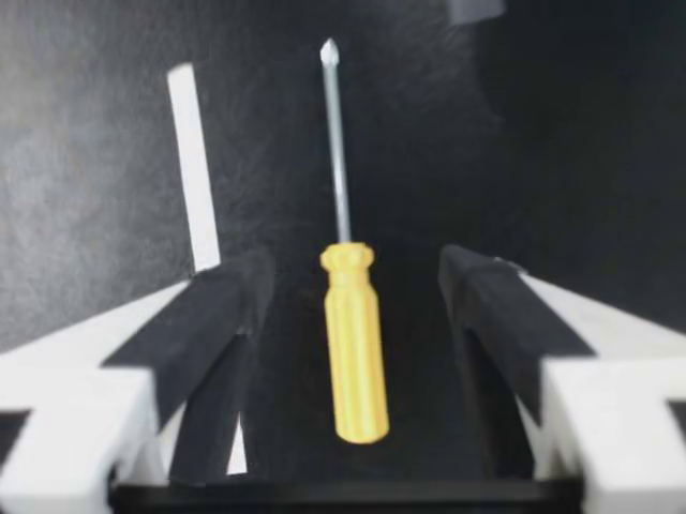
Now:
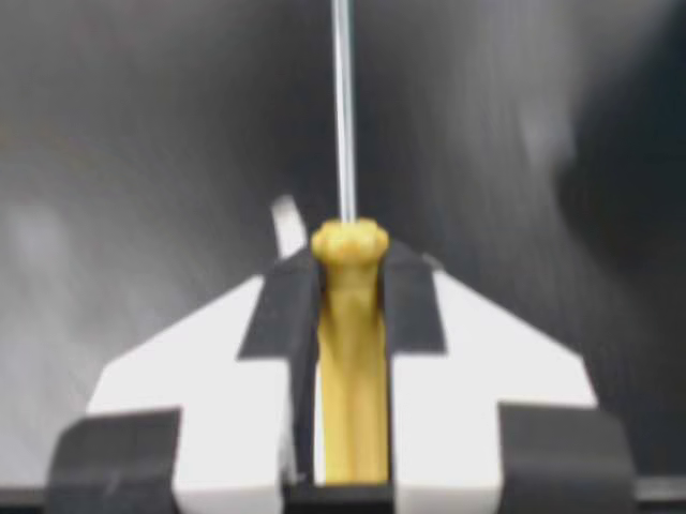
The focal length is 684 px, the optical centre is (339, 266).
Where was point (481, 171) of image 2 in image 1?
[401, 30]
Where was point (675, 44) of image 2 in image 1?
out of view
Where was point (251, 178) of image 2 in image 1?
[137, 24]
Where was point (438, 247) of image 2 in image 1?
[348, 119]
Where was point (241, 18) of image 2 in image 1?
out of view
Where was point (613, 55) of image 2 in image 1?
out of view
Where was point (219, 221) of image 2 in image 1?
[102, 77]
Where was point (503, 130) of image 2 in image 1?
out of view
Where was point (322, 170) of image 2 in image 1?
[219, 19]
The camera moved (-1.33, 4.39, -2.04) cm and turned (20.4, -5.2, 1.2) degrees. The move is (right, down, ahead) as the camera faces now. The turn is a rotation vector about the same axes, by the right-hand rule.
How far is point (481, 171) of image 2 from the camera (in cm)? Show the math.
Match in image 1: (401, 30)
Lens distortion: small
With the camera's turn undone = (401, 30) rotated by (-20.4, 5.2, -1.2) degrees = (457, 279)
Disparity in y = 279 - 171 = 108 px
Pixels from centre = 279 - 266 = 13 px
Depth = (focal length * move down - pixels from centre * move ahead) / disparity = (684 * 4.39 - 13 * (-2.04)) / 108 = (3002.76 - (-26.52)) / 108 = 3029.28 / 108 = 28.0 cm
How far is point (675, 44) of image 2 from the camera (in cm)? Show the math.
Match in image 1: out of view, so can't triangulate
Depth ≈ 29.3 cm
